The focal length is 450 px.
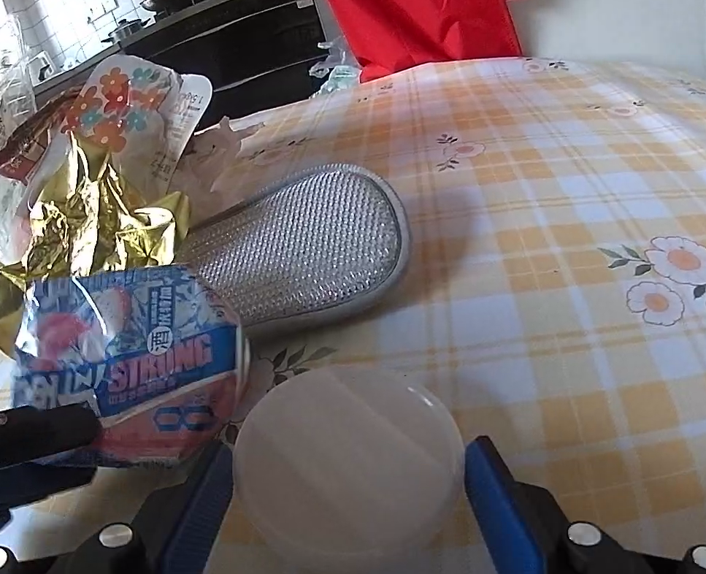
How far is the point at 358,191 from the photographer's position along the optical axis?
0.716ft

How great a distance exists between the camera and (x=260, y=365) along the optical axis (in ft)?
0.611

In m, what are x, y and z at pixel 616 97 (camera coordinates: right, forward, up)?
(0.251, 0.354, 0.190)

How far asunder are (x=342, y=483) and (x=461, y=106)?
14.61 inches

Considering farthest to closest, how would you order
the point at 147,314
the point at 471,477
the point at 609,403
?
1. the point at 147,314
2. the point at 609,403
3. the point at 471,477

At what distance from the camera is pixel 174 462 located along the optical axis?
0.474ft

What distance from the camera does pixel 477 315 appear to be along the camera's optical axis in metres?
0.178

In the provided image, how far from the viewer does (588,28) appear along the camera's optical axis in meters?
0.464

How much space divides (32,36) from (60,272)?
10.193 feet

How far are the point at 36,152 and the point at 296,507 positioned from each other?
11.58 inches

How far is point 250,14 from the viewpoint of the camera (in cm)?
165.4

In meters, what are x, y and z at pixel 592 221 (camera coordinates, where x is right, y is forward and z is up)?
(0.124, 0.210, 0.037)

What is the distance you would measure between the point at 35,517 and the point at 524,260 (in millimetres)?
255

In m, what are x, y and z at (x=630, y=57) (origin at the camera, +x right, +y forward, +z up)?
(0.376, 0.474, 0.328)

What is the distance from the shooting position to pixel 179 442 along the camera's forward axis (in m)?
0.144

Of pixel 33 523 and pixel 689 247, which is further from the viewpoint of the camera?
pixel 689 247

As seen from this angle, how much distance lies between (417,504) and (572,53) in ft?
1.961

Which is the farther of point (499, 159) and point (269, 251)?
point (499, 159)

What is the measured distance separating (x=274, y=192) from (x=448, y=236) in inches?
3.69

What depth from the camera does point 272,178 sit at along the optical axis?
1.162 feet

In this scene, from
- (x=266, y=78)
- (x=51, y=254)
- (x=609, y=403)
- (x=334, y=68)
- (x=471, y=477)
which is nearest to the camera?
(x=471, y=477)

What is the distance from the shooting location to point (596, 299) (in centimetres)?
16.8
